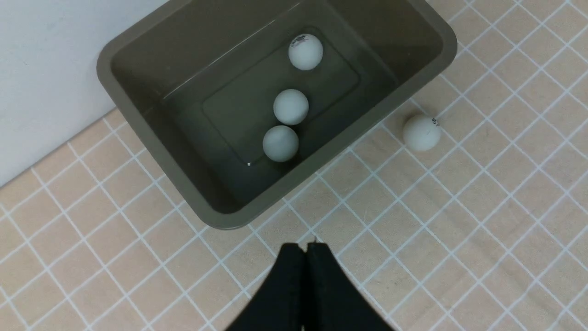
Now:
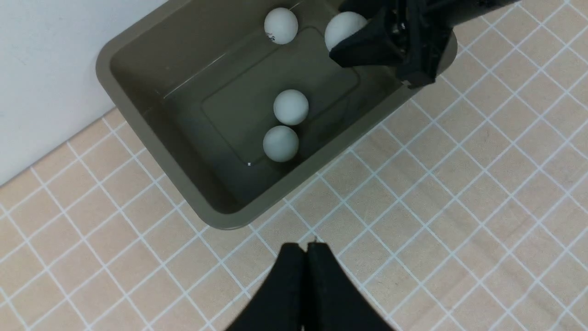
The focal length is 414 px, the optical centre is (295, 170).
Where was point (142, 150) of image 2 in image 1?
[142, 150]
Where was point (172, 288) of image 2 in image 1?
[172, 288]
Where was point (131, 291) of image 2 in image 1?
[131, 291]
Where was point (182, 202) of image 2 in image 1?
[181, 202]
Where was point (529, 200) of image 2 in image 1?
[528, 200]
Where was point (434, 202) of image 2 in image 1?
[434, 201]
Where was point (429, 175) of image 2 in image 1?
[428, 175]
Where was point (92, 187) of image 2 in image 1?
[92, 187]
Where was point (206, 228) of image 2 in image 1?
[206, 228]
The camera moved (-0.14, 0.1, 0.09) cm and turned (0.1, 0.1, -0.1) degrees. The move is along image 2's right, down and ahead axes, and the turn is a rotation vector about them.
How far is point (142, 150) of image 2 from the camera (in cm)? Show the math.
Same point in image 1: (142, 150)
Lens distortion: small
With the camera's turn undone = (142, 150) rotated by (-0.1, -0.1, 0.1) degrees = (141, 150)
Parallax in x = 141 - 142 = -1 px, too small to triangulate
Depth ≈ 47.2 cm
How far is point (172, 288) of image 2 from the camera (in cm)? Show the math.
Same point in image 1: (172, 288)
Lens distortion: small
With the camera's turn undone = (172, 288) rotated by (-0.1, -0.1, 0.1) degrees = (171, 289)
Parallax in x = 171 - 172 = -1 px, too small to triangulate
Depth ≈ 43.3 cm
